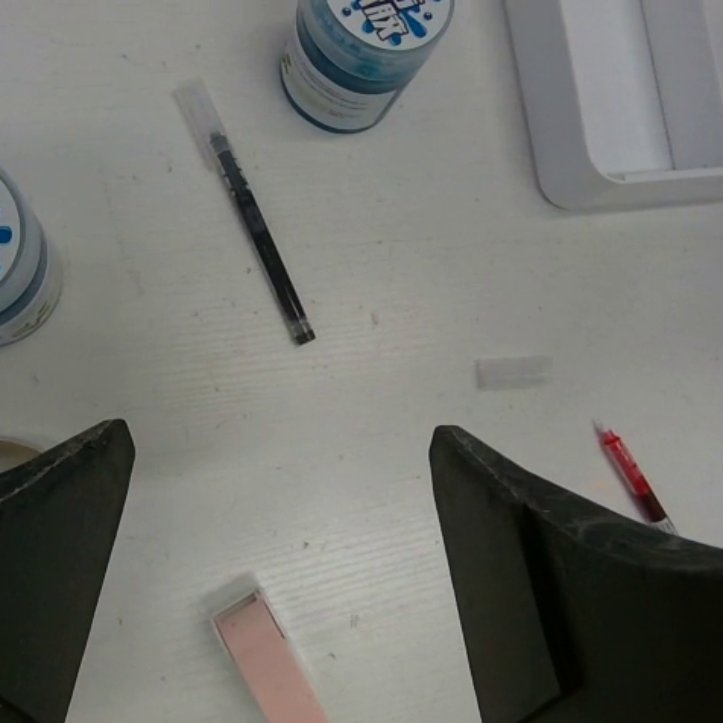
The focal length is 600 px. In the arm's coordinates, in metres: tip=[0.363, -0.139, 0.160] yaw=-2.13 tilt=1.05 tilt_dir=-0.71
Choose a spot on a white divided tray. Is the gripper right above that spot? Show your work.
White divided tray: at (661, 99)
Going straight down, the gripper lands at: (217, 447)
Offset right in the image ~ 0.263 m
Offset up in the image ~ 0.212 m
Image right, in the arm's axes = (cos(yaw), sin(yaw)) = (cos(-2.13), sin(-2.13)) = (-0.531, -0.848)
Image up, in the arm's axes = (-sin(yaw), cos(yaw)) = (0.848, -0.531)
Move = offset right * image right + offset up * image up = 0.263 * (-0.531, -0.848) + 0.212 * (0.848, -0.531) = (0.040, -0.336) m
Target = tip + move = (0.363, -0.139) + (0.040, -0.336) = (0.403, -0.475) m
Length of the move = sqrt(0.040**2 + (-0.336)**2) = 0.338 m
Lined up (within 0.02 m)? 0.338 >= 0.02, so no
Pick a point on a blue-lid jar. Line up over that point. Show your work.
Blue-lid jar: at (353, 53)
Going straight down, the gripper lands at: (217, 447)
Offset right in the image ~ 0.046 m
Offset up in the image ~ 0.164 m
Image right, in the arm's axes = (cos(yaw), sin(yaw)) = (cos(-2.13), sin(-2.13)) = (-0.531, -0.848)
Image up, in the arm's axes = (-sin(yaw), cos(yaw)) = (0.848, -0.531)
Move = offset right * image right + offset up * image up = 0.046 * (-0.531, -0.848) + 0.164 * (0.848, -0.531) = (0.115, -0.126) m
Target = tip + move = (0.363, -0.139) + (0.115, -0.126) = (0.478, -0.265) m
Length of the move = sqrt(0.115**2 + (-0.126)**2) = 0.171 m
Already lined up (within 0.02 m)? 0.171 >= 0.02, so no
